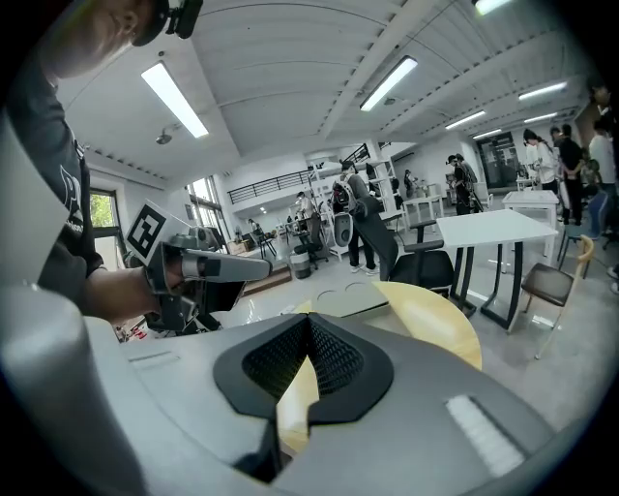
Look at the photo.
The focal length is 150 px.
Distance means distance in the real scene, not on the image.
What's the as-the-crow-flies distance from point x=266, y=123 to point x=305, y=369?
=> My estimate is 314.4 centimetres.
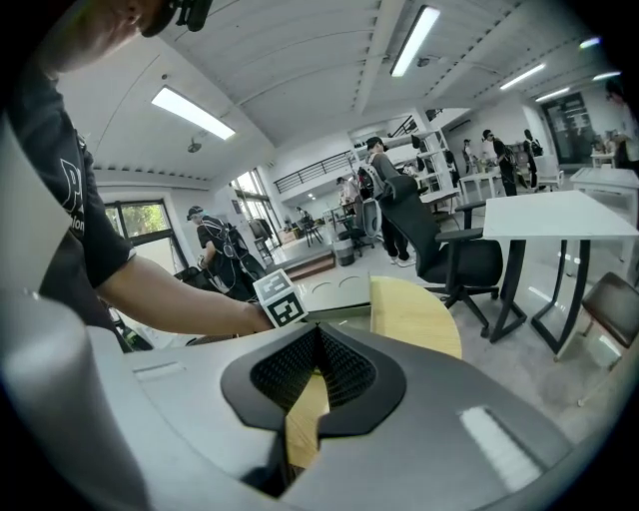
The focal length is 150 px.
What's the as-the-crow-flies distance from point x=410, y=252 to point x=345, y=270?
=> My estimate is 107.4 centimetres.
